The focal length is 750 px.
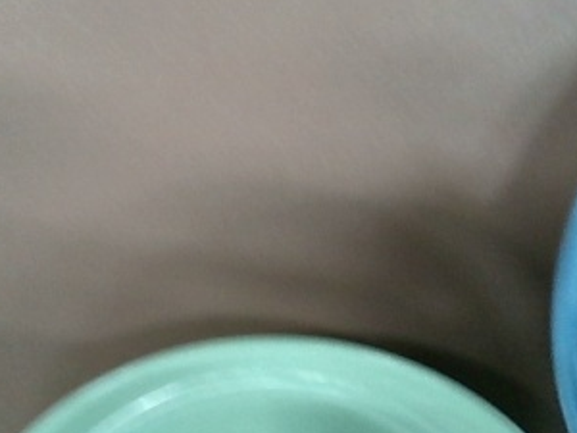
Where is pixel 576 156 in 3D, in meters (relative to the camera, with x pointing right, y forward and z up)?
(0.084, 0.227, 0.017)

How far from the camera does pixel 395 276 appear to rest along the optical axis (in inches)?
9.04

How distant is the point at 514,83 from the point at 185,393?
133mm

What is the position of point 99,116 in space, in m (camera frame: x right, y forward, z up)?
(-0.056, 0.216, 0.029)

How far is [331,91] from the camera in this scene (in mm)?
219

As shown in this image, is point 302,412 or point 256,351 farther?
point 302,412

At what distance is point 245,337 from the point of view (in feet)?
0.755

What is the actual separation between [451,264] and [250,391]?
0.072 m

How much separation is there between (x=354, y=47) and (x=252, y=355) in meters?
0.092

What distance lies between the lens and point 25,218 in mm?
219

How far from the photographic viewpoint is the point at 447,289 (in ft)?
0.759

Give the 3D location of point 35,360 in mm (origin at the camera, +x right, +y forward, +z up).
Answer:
(-80, 227, -45)

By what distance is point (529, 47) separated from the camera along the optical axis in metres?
0.220

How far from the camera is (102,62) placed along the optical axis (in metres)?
0.213

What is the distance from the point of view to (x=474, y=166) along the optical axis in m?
0.225

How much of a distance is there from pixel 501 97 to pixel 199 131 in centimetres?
8.8

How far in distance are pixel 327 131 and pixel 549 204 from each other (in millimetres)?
70

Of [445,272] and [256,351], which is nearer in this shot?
[256,351]

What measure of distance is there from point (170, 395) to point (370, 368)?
61 mm

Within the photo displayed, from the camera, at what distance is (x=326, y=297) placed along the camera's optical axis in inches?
9.03
